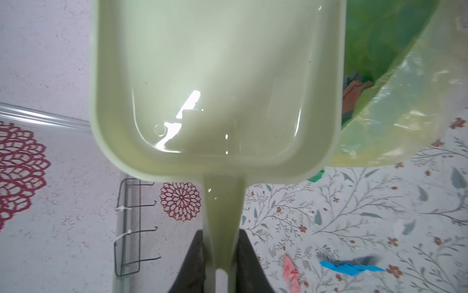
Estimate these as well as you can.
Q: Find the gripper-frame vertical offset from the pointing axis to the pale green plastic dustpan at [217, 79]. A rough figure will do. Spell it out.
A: Eight centimetres up
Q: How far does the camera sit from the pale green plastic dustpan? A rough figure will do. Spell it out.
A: Nine centimetres
